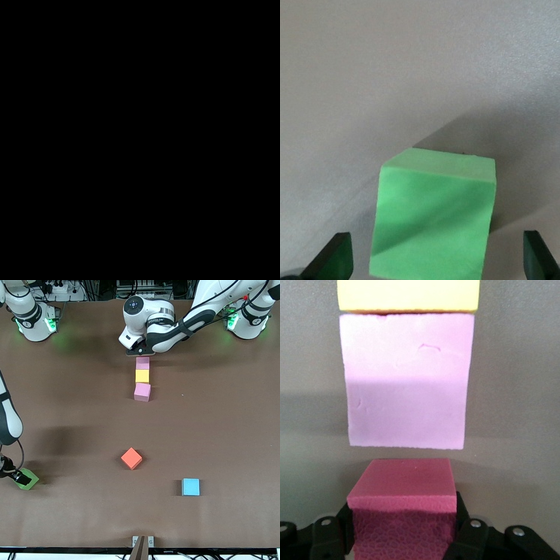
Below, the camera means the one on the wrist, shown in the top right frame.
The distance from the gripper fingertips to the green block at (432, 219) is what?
~2.1 cm.

